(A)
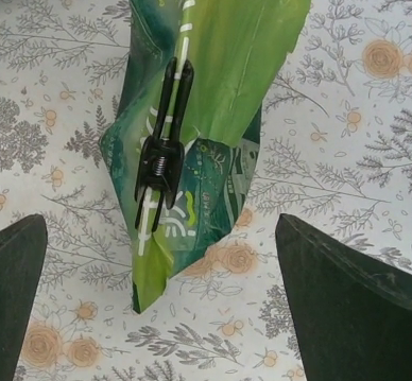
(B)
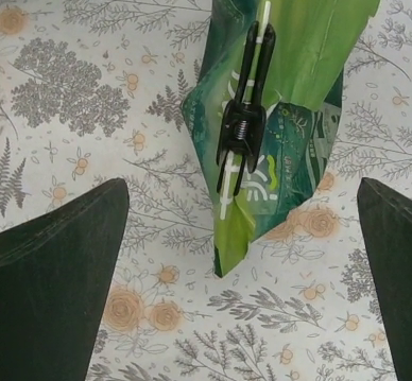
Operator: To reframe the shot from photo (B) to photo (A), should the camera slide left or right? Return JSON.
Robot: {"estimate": "right"}
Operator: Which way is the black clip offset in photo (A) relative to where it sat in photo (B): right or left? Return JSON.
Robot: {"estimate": "left"}
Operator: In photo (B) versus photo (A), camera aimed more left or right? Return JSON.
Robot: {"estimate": "left"}
